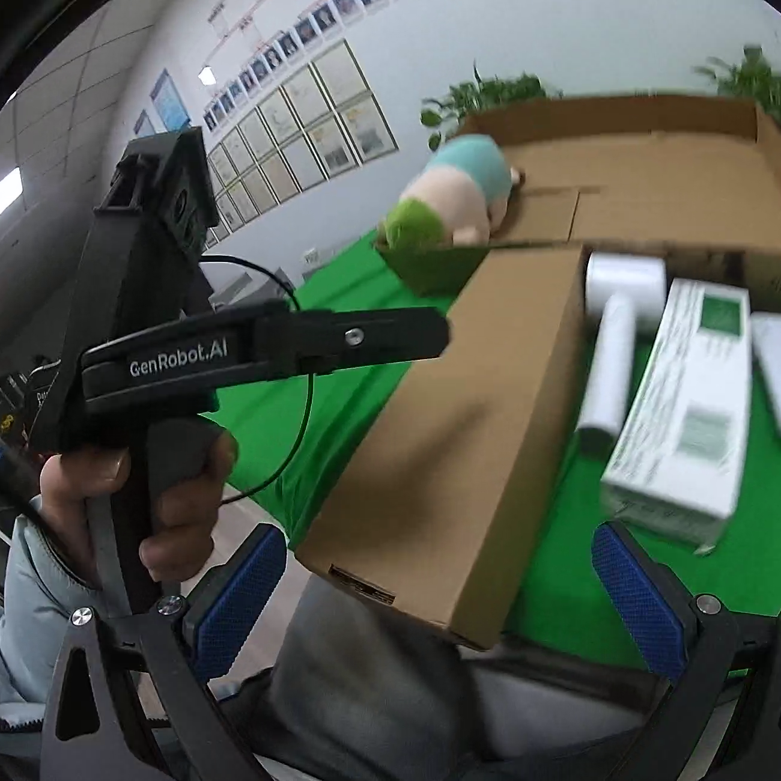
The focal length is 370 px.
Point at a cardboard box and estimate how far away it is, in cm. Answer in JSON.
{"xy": [431, 519], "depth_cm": 14.4}
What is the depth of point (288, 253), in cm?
227.0
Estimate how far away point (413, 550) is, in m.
0.138
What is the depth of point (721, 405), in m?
0.137
